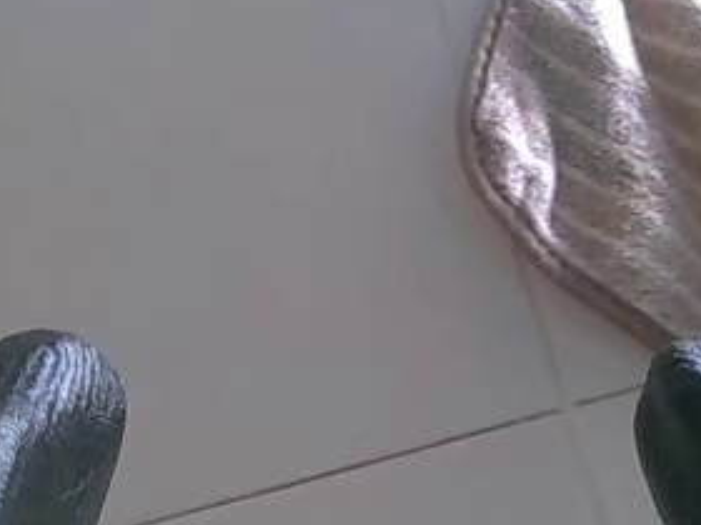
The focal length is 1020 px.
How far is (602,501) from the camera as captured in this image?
0.309 metres

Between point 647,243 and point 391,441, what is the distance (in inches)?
3.85

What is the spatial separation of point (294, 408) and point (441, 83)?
0.114m

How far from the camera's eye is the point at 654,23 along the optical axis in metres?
0.318

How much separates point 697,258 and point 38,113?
22.0cm

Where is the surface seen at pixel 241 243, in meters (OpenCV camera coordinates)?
(-0.036, -0.006, 0.333)

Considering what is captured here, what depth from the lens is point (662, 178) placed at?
0.303 m

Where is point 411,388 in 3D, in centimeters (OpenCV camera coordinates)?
(1.9, 4.0, 32.0)

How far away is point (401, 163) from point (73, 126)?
0.114 meters

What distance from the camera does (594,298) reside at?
0.969 ft

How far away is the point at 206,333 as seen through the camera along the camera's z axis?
1.091 feet

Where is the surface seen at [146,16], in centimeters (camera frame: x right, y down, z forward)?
(-7.0, -8.4, 34.7)

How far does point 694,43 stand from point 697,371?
0.248 meters

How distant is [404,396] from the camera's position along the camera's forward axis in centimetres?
32.0

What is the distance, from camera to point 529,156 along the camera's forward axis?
0.298 metres

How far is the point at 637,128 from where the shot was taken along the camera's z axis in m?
0.306

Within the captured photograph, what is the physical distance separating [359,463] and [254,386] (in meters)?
0.042

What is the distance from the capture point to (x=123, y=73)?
34.6cm
